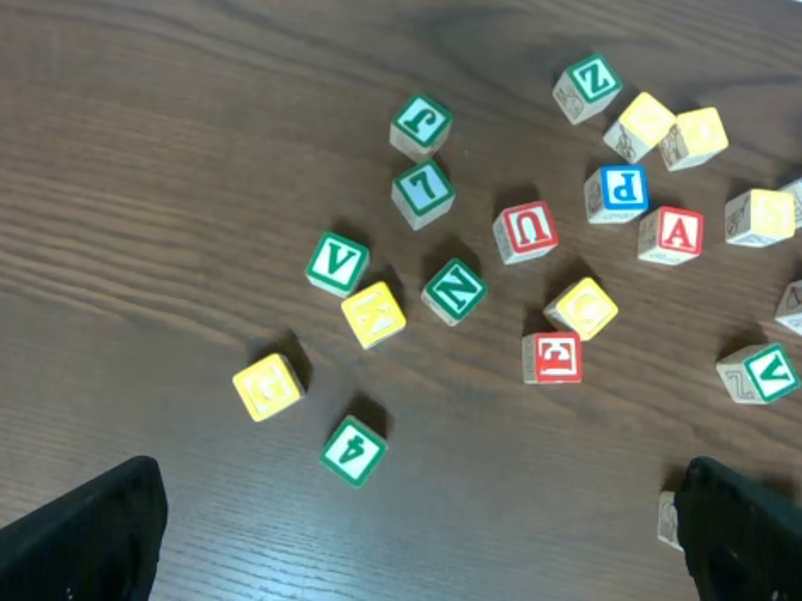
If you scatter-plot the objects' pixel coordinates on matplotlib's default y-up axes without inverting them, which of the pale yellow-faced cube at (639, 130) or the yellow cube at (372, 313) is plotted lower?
the pale yellow-faced cube

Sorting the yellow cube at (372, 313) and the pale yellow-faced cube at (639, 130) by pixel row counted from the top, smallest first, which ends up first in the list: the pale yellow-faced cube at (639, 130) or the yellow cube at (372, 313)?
the pale yellow-faced cube

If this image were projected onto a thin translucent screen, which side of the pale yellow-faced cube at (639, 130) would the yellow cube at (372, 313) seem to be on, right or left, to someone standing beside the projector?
left

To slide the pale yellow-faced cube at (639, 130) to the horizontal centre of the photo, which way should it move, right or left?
left

